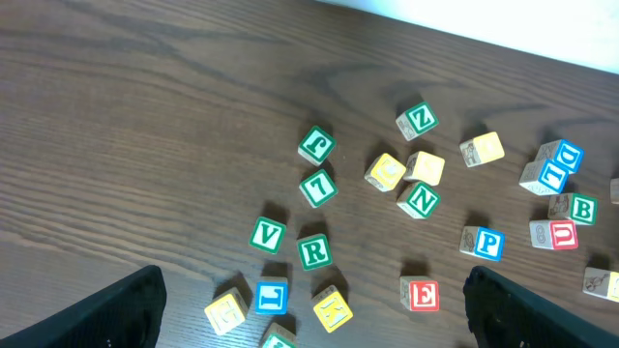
<question>Any idea how wide the red-edged block at 564,235 is? In cm, please.</question>
<answer>The physical width of the red-edged block at 564,235 comes out to 3.0 centimeters.</answer>
